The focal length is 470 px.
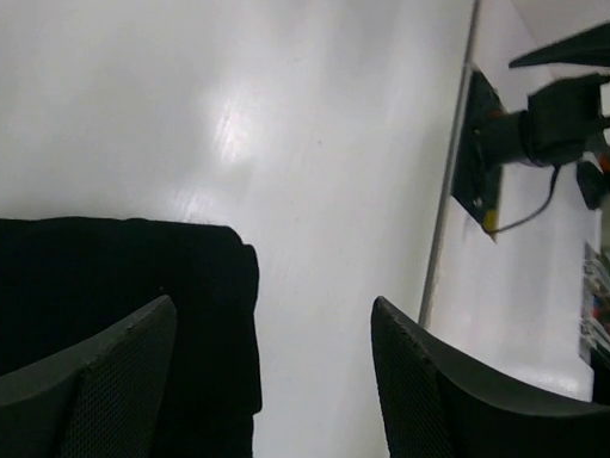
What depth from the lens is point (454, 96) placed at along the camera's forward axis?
601 millimetres

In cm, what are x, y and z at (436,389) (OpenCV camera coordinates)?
(2.3, 2.8, 8.1)

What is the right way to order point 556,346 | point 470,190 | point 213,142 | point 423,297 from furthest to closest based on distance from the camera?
point 556,346 > point 470,190 > point 423,297 > point 213,142

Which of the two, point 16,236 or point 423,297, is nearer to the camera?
point 16,236

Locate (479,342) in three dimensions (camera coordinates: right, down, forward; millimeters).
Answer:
(214, 140, 576)

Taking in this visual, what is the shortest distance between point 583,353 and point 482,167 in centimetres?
49.4

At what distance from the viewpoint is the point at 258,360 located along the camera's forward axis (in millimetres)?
327

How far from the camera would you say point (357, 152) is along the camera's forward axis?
44.8 cm

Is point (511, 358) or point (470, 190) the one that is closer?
point (470, 190)

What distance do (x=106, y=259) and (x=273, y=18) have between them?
0.243m

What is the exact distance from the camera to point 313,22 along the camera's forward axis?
1.384 feet

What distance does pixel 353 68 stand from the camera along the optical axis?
45.8 cm

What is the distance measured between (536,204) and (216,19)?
610 mm

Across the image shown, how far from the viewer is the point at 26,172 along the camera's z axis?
0.798 ft

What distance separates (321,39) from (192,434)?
1.119 ft

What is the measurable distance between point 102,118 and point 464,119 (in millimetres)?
457

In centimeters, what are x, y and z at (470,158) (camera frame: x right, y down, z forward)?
(20.6, -8.8, 59.5)

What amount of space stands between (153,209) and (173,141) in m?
0.049

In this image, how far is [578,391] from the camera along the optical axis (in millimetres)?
832

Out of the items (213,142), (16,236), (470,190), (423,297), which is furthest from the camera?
(470,190)

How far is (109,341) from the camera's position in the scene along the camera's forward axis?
101mm

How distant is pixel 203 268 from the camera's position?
1.002ft

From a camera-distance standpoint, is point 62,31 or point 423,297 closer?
point 62,31
